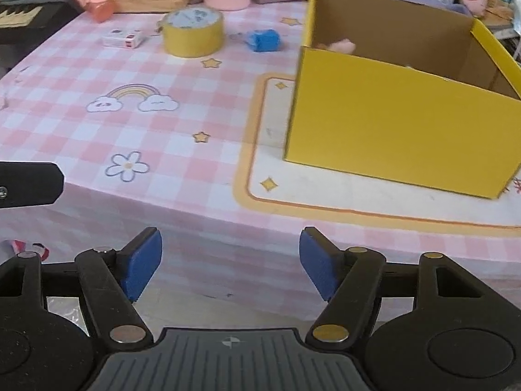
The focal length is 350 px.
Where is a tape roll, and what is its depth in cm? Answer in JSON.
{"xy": [192, 32], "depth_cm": 41.1}
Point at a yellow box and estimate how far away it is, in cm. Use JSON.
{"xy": [431, 105], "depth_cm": 22.4}
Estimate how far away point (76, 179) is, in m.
0.282
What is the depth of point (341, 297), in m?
0.068
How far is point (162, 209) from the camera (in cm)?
26.8
